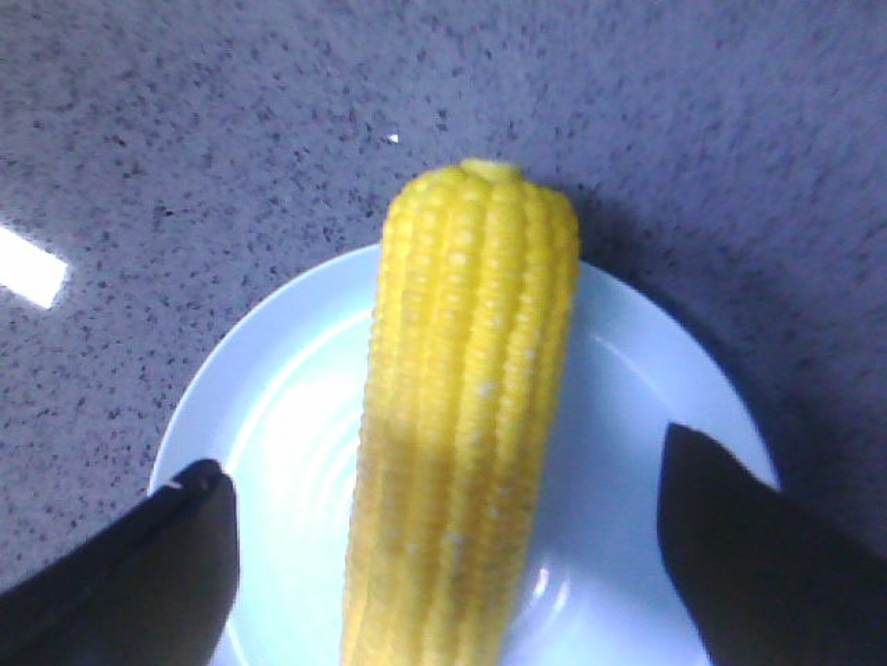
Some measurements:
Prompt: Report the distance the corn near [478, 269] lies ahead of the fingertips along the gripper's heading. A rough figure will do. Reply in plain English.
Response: Approx. 4 cm.

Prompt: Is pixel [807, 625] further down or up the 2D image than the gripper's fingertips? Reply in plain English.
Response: In the 2D image, pixel [807, 625] appears further down.

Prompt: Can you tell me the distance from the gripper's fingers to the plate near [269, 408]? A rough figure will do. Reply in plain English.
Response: Around 12 cm, I'd say.

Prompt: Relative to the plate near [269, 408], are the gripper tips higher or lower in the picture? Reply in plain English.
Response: The gripper tips are lower in the picture.

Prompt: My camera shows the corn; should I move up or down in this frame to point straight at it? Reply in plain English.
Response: Move up in the image.

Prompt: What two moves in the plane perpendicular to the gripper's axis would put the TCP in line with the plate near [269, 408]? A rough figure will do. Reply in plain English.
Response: It's 6 cm to the left and 3 cm down in the gripper's frame.

